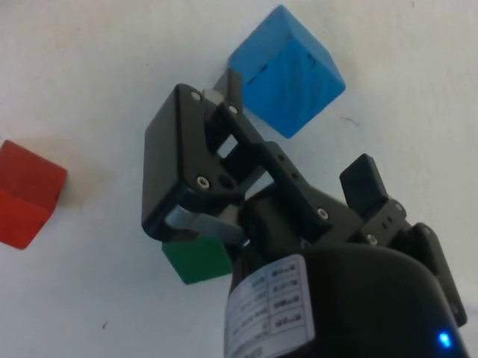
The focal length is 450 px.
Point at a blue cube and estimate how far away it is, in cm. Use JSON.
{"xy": [291, 76], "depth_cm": 26.2}
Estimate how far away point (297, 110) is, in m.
0.278
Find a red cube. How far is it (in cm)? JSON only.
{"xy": [32, 182], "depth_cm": 32.4}
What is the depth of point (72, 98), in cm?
31.6
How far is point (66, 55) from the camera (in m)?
0.297
